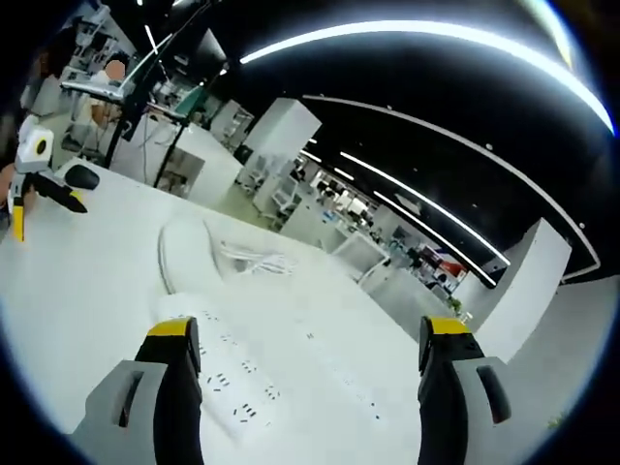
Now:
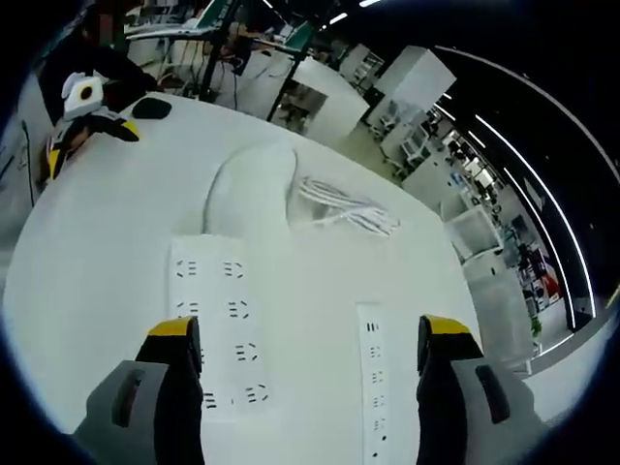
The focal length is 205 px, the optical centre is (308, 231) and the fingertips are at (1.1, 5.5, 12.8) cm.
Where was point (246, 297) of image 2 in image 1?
[228, 331]
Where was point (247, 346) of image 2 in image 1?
[247, 362]
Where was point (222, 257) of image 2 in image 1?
[197, 307]
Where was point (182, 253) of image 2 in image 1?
[168, 310]
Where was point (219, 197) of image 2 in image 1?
[170, 265]
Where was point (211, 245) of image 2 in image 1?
[185, 300]
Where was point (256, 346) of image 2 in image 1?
[252, 361]
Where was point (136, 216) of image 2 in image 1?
[106, 286]
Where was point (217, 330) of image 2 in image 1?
[220, 355]
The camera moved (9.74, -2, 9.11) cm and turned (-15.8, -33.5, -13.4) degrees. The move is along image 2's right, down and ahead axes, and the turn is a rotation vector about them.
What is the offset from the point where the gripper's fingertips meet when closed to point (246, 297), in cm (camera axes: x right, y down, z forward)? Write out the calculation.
In image 1: (228, 331)
Lens distortion: too large to triangulate
Depth ≈ 20.4 cm
Right of the camera ≈ -6.6 cm
Down from the camera ≈ 7.1 cm
From the fingertips = (right, down, depth) - fingertips = (-6.6, 7.1, 20.4) - (1.1, 5.5, 12.8) = (-7.7, 1.6, 7.6) cm
Would the fingertips close on that exact spot? no
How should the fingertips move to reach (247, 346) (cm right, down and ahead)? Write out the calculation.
In image 1: (247, 362)
Lens distortion: too large to triangulate
Depth ≈ 17.3 cm
Right of the camera ≈ -6.0 cm
Down from the camera ≈ 11.3 cm
From the fingertips = (right, down, depth) - fingertips = (-6.0, 11.3, 17.3) - (1.1, 5.5, 12.8) = (-7.1, 5.8, 4.5) cm
Would the fingertips close on that exact spot? no
